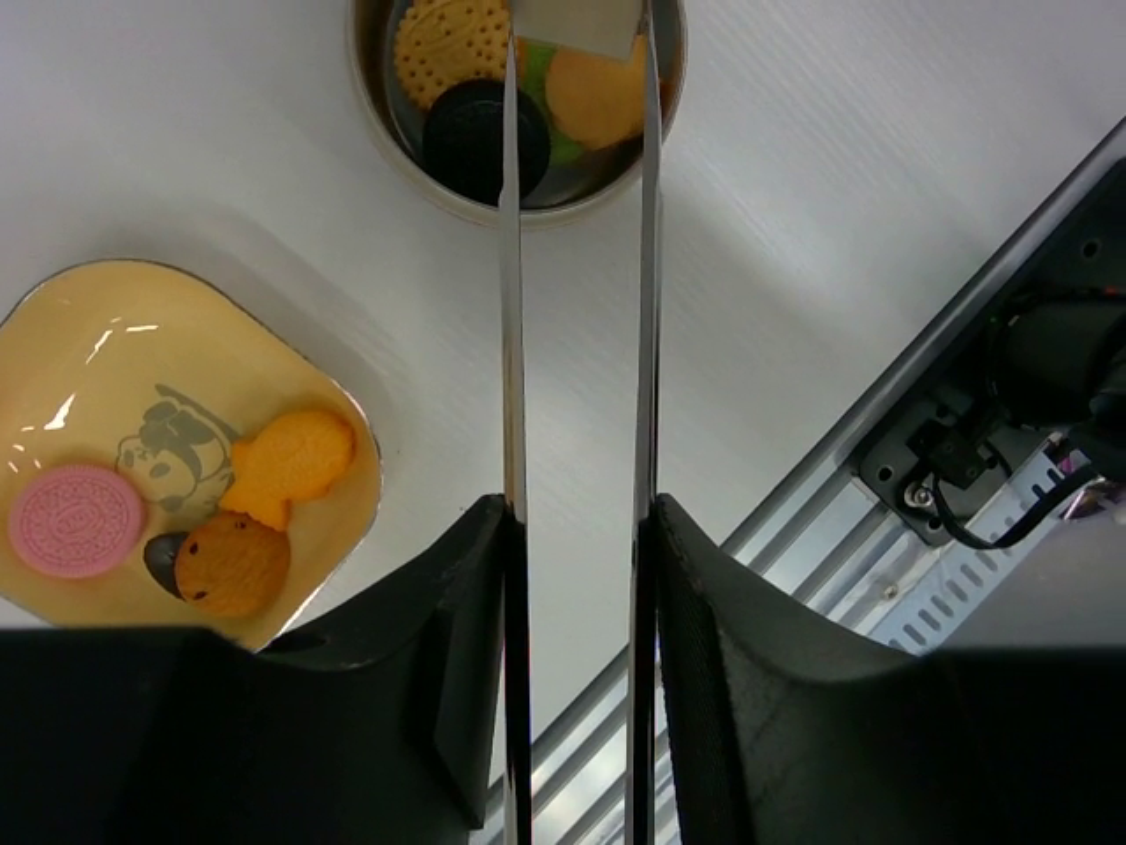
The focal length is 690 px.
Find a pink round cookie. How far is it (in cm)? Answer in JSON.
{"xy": [76, 520], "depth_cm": 27.1}
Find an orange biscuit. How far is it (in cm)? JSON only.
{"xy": [233, 562], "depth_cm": 28.0}
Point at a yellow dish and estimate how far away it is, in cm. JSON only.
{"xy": [134, 370], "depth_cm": 27.4}
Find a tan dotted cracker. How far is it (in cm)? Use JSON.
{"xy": [451, 43], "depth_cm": 24.6}
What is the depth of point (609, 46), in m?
0.202
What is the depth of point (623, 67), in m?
0.244
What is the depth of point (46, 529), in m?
0.267
